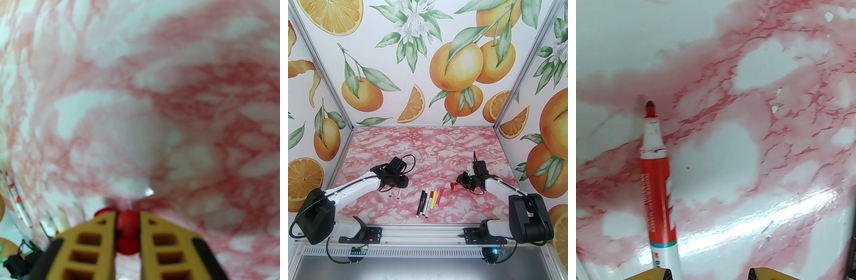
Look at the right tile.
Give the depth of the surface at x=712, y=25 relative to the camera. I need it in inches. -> 5.7in.
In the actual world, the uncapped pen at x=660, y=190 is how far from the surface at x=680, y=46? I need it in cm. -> 7.3cm.
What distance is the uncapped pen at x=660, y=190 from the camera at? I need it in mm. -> 134mm.
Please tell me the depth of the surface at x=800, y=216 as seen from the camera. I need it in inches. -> 6.6in.
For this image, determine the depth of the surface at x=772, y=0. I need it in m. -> 0.151m.
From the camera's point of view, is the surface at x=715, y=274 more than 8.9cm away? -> Yes.
